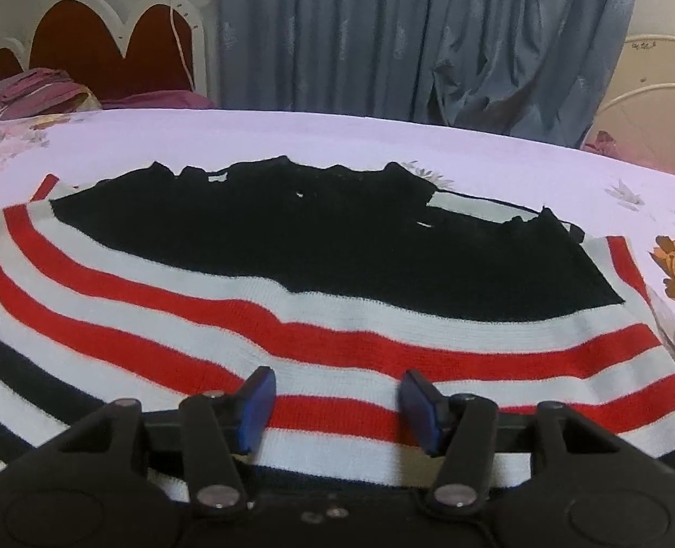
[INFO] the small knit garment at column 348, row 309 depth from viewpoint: 196 mm
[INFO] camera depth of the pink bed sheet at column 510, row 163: 378 mm
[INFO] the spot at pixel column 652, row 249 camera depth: 278 mm
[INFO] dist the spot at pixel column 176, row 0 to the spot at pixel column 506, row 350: 1697 mm
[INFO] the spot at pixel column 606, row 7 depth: 900 mm
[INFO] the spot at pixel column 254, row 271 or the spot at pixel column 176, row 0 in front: the spot at pixel column 254, row 271
